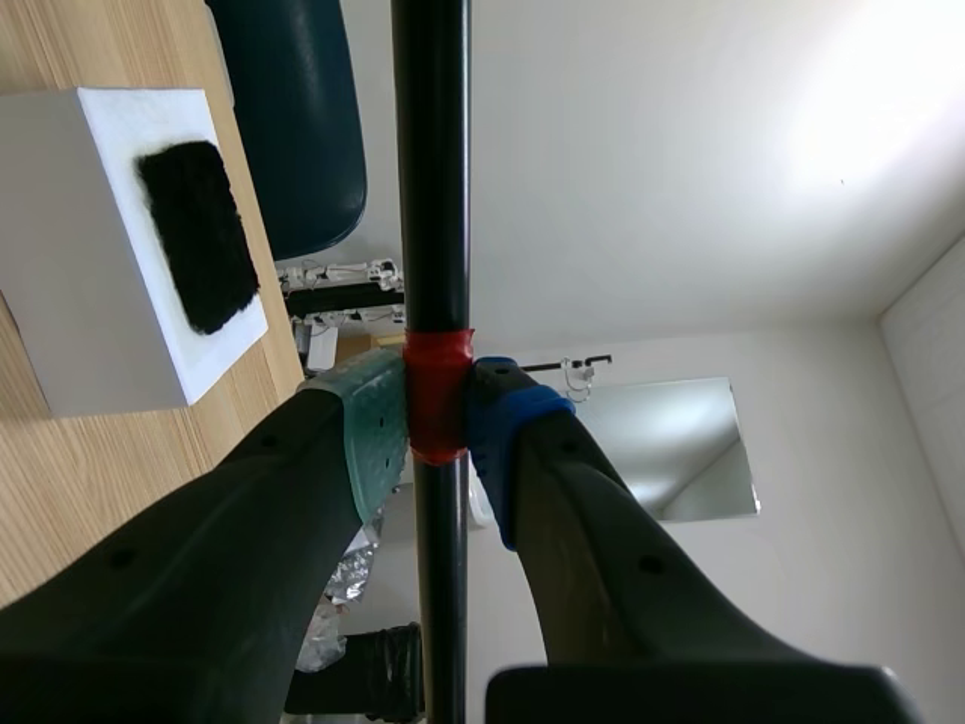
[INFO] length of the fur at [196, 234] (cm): 9.2
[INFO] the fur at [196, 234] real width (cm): 4.0
